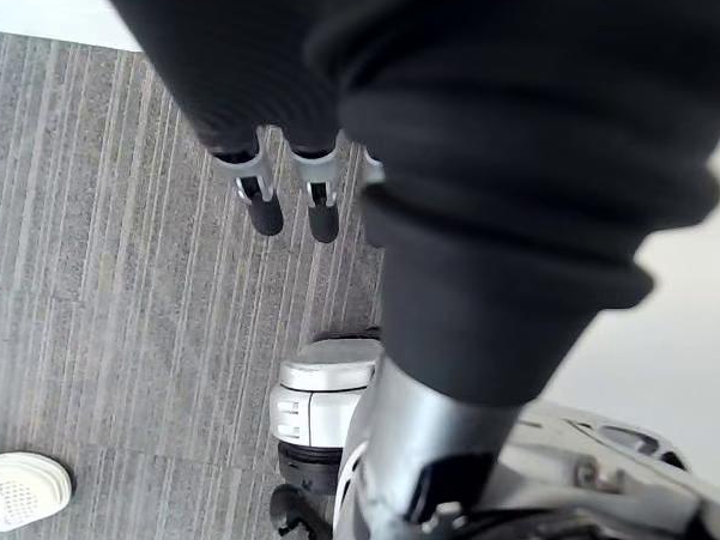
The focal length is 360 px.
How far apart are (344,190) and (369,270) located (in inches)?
5.73

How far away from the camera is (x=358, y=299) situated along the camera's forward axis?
2.104ft

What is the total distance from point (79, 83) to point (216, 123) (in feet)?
2.450

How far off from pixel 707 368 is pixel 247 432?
0.630m

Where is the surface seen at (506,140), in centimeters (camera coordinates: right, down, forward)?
(2.0, -1.7, 4.8)

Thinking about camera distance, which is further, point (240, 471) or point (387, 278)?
point (240, 471)

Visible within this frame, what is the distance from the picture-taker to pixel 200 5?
0.187ft

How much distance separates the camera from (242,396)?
0.631 meters

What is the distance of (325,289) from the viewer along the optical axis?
0.640m

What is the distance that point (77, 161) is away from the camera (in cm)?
62.9

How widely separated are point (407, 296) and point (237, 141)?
64 mm

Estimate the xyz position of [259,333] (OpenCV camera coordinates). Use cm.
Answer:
(-17.3, 11.0, 63.4)

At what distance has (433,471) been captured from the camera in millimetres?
64

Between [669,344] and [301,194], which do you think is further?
[301,194]

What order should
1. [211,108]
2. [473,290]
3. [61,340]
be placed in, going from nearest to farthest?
[473,290] → [211,108] → [61,340]

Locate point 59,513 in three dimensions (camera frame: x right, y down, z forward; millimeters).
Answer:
(-516, 418, 621)

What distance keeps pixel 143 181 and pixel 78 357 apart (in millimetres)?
315

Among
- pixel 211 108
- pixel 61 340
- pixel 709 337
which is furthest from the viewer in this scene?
pixel 61 340

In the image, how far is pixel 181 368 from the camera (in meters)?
0.629

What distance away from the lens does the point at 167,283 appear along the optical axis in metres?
0.631

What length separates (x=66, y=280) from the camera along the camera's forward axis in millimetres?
625

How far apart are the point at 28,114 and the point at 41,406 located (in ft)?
1.598
